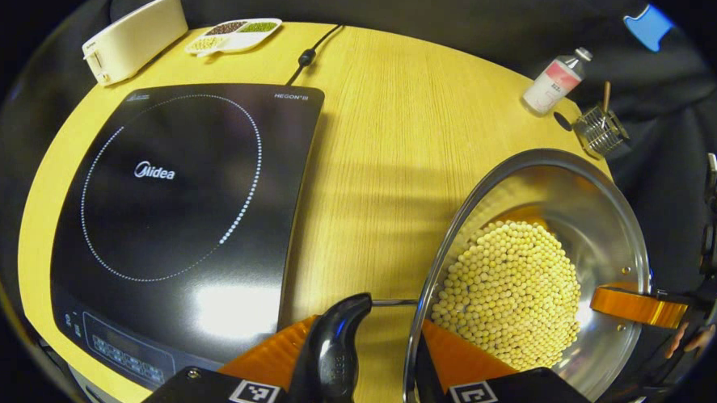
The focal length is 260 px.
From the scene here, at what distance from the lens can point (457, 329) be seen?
0.159 m

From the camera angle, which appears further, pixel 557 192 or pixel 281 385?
pixel 557 192

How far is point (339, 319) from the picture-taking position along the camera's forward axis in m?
0.121

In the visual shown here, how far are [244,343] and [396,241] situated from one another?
0.164 m

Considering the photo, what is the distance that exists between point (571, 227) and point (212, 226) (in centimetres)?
32.1

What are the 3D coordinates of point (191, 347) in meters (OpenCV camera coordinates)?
(-0.122, 0.116, 0.128)

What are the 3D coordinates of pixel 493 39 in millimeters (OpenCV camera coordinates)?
(273, -389, 381)

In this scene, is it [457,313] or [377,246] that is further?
[377,246]

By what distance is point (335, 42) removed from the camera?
36.9 centimetres

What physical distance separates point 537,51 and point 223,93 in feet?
1.963

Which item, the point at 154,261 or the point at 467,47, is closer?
the point at 154,261

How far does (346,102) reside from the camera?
0.997ft

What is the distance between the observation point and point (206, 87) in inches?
8.86

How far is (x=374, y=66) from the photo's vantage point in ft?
1.144

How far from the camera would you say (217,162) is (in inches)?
7.54

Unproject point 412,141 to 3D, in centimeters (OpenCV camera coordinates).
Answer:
(6.3, -8.0, 29.2)

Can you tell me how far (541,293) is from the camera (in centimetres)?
17.4

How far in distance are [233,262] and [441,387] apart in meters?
0.155

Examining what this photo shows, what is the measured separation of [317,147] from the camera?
268mm

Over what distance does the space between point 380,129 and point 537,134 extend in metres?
0.284

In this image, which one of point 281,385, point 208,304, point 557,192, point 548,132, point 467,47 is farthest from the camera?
point 467,47

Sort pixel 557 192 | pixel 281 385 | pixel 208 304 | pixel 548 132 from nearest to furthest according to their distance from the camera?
pixel 281 385 < pixel 208 304 < pixel 557 192 < pixel 548 132

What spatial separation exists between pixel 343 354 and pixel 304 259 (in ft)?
0.401
